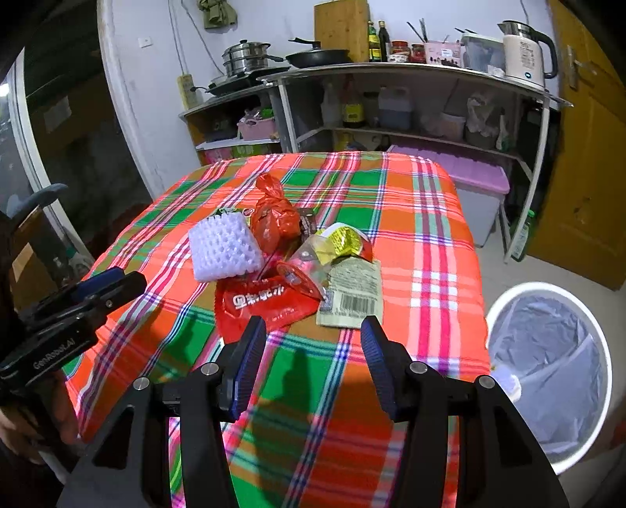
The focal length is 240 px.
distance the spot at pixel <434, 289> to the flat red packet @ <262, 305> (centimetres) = 15
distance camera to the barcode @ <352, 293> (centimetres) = 18
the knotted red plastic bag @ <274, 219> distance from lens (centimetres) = 23
